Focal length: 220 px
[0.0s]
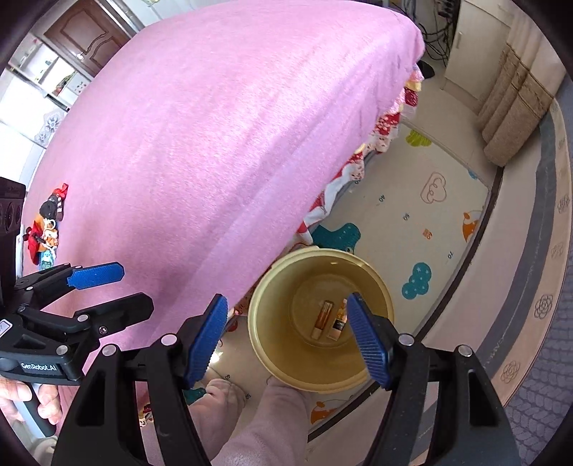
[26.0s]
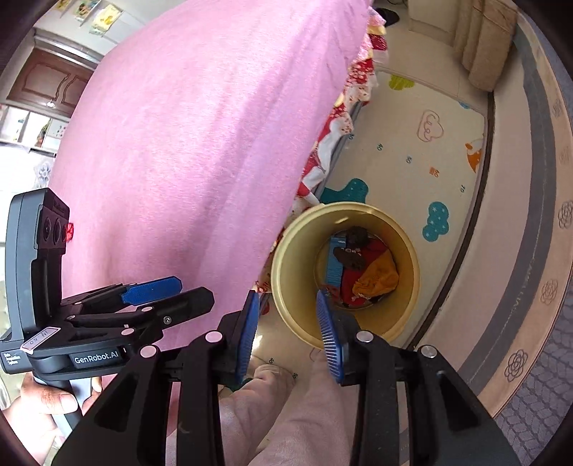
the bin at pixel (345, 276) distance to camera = 23.0 inches.
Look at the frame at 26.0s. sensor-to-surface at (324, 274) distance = 25.0 inches.
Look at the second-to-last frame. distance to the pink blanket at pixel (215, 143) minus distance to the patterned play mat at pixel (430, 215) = -15.3 inches.
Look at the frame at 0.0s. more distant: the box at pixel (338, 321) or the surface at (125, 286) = The box at pixel (338, 321).
